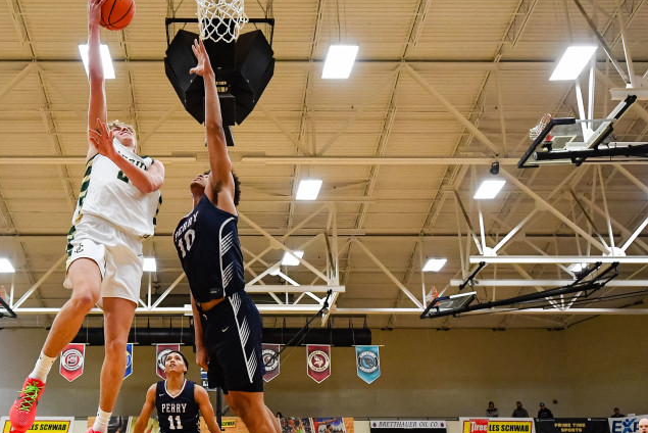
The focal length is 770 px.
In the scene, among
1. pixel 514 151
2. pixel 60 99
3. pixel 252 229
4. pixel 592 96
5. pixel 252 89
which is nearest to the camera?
pixel 252 89

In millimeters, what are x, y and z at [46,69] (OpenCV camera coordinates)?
(-5148, -2730, 13968)

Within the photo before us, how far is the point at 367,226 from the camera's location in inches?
839

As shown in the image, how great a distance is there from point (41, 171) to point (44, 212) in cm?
224

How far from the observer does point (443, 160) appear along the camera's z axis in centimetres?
1479

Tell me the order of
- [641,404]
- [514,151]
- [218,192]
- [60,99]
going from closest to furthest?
[218,192] → [60,99] → [514,151] → [641,404]

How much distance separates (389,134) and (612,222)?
212 inches

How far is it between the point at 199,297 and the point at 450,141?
14.1 m

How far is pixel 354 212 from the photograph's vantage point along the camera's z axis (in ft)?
67.6

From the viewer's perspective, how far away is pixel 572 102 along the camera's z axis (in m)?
16.7

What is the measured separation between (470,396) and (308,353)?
31.2 ft

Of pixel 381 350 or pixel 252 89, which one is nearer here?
pixel 252 89

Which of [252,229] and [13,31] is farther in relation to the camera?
[252,229]

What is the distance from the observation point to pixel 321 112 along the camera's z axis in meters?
16.1

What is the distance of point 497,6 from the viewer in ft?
45.2

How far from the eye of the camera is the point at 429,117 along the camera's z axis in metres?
16.7

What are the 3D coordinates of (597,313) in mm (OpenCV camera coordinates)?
(6951, 2528, 20875)

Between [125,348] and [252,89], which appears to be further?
[252,89]

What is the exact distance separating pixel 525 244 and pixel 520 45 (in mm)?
10249

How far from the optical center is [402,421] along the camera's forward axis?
81.3 ft

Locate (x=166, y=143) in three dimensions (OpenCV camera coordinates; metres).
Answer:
(-3.39, -1.57, 16.45)

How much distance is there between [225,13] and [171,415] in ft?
11.7

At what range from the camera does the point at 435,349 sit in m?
28.7
